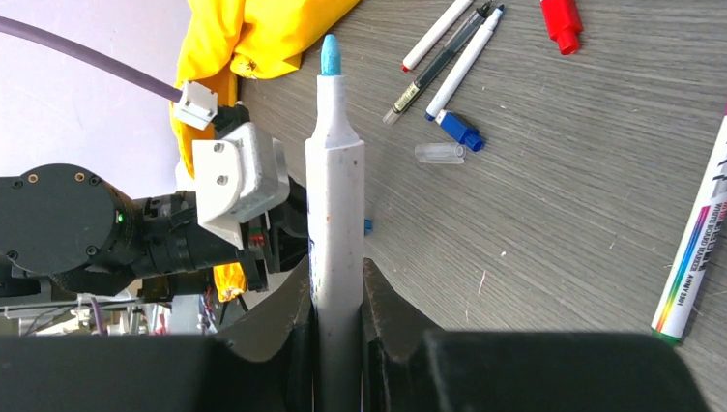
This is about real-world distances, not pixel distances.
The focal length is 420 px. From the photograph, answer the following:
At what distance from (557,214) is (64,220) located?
260mm

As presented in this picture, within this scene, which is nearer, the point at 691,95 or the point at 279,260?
the point at 691,95

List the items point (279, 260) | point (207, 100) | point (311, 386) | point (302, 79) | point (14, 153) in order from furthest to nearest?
point (14, 153)
point (302, 79)
point (279, 260)
point (207, 100)
point (311, 386)

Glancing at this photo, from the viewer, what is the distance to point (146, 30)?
79.3 centimetres

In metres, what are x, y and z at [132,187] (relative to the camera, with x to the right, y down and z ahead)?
(-0.511, -0.042, 0.902)

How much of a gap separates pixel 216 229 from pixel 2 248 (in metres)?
0.101

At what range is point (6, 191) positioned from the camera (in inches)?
7.91

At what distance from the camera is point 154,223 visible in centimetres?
26.9

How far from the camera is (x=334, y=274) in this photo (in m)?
0.092

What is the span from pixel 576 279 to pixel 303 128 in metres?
0.341

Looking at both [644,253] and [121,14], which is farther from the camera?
[121,14]

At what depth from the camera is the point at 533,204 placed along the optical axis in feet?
0.803

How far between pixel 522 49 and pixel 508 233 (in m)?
0.110

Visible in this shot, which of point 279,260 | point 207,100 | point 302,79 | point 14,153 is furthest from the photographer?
point 14,153

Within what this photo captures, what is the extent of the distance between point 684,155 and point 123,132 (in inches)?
36.47

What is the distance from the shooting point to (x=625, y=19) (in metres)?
0.210

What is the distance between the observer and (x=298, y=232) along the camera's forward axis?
0.280 metres

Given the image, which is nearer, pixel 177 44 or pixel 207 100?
pixel 207 100

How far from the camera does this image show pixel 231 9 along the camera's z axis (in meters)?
0.513

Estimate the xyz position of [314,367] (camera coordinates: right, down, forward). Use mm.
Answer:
(-12, 38, 98)

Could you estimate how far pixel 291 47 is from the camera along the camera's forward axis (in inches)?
17.29

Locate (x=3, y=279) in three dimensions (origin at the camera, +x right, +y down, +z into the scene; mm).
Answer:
(-224, 45, 246)

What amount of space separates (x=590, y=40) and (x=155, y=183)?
91.8cm
